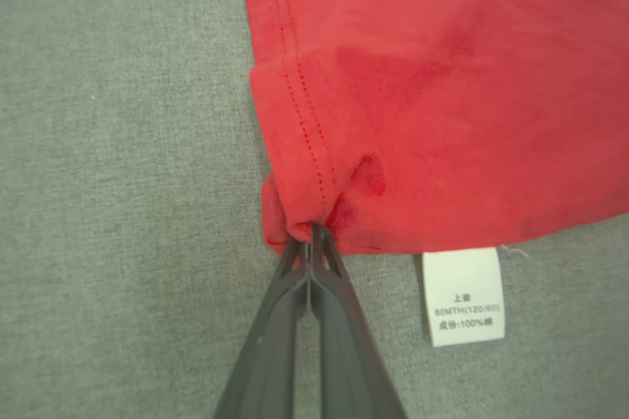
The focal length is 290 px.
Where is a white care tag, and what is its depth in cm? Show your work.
Pixel: (462, 271)
Edges: (459, 250), (468, 342)
Apparent size = sqrt((468 - 459)^2 + (342 - 250)^2) = 92 px
True size ≈ 3.1 cm
Distance from the camera = focal length * true size / apparent size = 290 * 3.1 / 92 = 9.8 cm
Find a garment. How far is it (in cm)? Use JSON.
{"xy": [473, 122], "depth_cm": 11.1}
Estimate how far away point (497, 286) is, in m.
0.098
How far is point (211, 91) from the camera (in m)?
0.108
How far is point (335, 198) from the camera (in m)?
0.092
